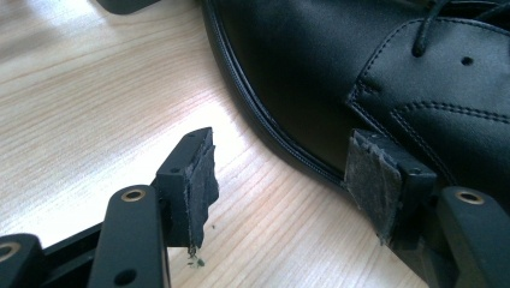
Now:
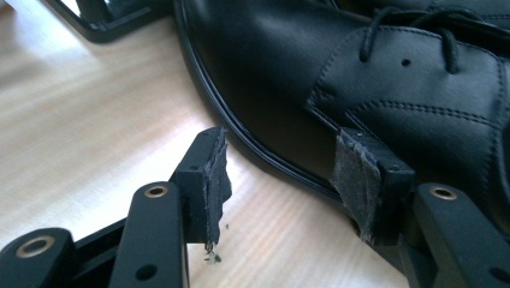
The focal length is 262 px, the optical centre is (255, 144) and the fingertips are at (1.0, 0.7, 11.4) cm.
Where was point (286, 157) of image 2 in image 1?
[313, 151]
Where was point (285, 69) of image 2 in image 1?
[325, 57]
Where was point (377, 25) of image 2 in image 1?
[435, 16]
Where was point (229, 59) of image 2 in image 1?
[260, 41]
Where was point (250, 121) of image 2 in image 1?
[278, 111]
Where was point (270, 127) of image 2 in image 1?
[300, 119]
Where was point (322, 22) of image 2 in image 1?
[371, 7]
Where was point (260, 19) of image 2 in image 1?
out of view
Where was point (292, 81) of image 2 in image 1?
[332, 71]
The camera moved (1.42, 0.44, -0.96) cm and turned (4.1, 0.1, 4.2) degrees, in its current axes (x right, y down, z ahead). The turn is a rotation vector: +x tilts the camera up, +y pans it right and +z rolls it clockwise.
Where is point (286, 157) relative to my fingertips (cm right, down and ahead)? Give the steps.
In image 1: (313, 151)
Lens distortion: small
With the camera's turn undone = (313, 151) rotated by (-4.1, -0.1, -4.2) degrees = (314, 166)
Parallax in x = 314 - 286 = 28 px
Pixels from centre = 314 - 255 = 59 px
Depth = (focal length · move right - pixels from centre · move ahead) / parallax = (262 · 1.42 - 59 · (-0.96)) / 28 = (372.04 - (-56.64)) / 28 = 428.68 / 28 = 15.3 cm
Right of the camera = (x - centre x) · depth / focal length = (286 - 255) · 15.3 / 262 = 1.8 cm
Down from the camera = (y - centre y) · depth / focal length = (157 - 144) · 15.3 / 262 = 0.8 cm
Offset = (right, down, depth) - fingertips = (1.8, 0.8, 15.3) - (1.0, 0.7, 11.4) = (0.8, 0.1, 3.9) cm
Between the fingers? no
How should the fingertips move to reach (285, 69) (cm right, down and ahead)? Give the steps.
In image 1: (325, 57)
Lens distortion: small
With the camera's turn undone = (325, 57) rotated by (-4.1, -0.1, -4.2) degrees = (317, 73)
Parallax in x = 317 - 285 = 32 px
Pixels from centre = 317 - 255 = 62 px
Depth = (focal length · move right - pixels from centre · move ahead) / parallax = (262 · 1.42 - 62 · (-0.96)) / 32 = (372.04 - (-59.52)) / 32 = 431.56 / 32 = 13.5 cm
Right of the camera = (x - centre x) · depth / focal length = (285 - 255) · 13.5 / 262 = 1.5 cm
Down from the camera = (y - centre y) · depth / focal length = (69 - 144) · 13.5 / 262 = -3.9 cm
Offset = (right, down, depth) - fingertips = (1.5, -3.9, 13.5) - (1.0, 0.7, 11.4) = (0.5, -4.6, 2.1) cm
Between the fingers? no
